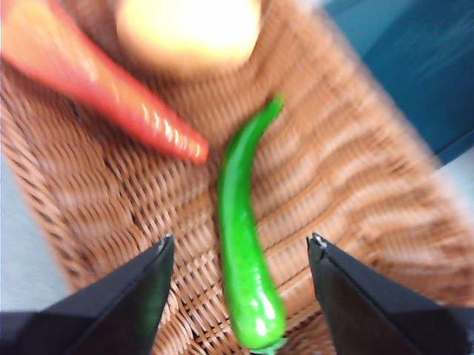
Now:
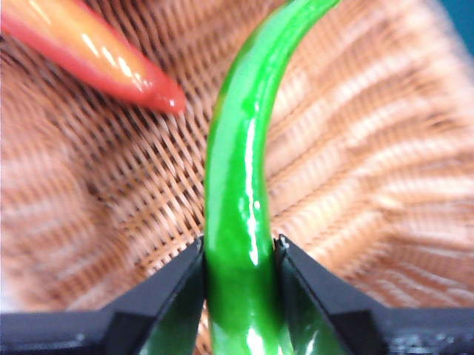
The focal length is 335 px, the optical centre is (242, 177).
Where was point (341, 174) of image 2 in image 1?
[328, 210]
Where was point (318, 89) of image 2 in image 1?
[308, 144]
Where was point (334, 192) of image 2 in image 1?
[323, 224]
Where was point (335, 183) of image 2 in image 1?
[323, 216]
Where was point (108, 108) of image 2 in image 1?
[150, 157]
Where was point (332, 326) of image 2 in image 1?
on the gripper
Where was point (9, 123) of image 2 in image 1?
[80, 167]
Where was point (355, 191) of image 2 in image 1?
[340, 223]
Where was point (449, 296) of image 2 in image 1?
hidden
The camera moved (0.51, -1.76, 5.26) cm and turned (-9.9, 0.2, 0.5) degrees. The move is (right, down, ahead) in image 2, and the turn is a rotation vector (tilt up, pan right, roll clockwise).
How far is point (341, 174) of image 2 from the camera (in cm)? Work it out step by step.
Match in image 1: (328, 210)
Lens distortion: small
Corrected for the turn = (328, 210) rotated by (9.9, -0.2, -0.5) degrees = (327, 151)
Shift in y = 151 - 174 = -23 px
Pixels from centre = 151 - 177 = -26 px
Depth = (focal length × move down - pixels from centre × move ahead) / shift = (335 × (-1.76) - (-26) × 5.26) / (-23) = (-589.6 - (-136.76)) / (-23) = -452.84 / (-23) = 19.7 cm
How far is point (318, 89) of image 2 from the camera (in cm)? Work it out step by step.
Match in image 1: (308, 144)
Lens distortion: small
Corrected for the turn = (308, 144) rotated by (9.9, -0.2, -0.5) degrees = (308, 83)
Shift in x = 308 - 318 = -10 px
Pixels from centre = 308 - 242 = 66 px
Depth = (focal length × move right - pixels from centre × move ahead) / shift = (335 × 0.51 - 66 × 5.26) / (-10) = (170.85 - 347.16) / (-10) = -176.31 / (-10) = 17.6 cm
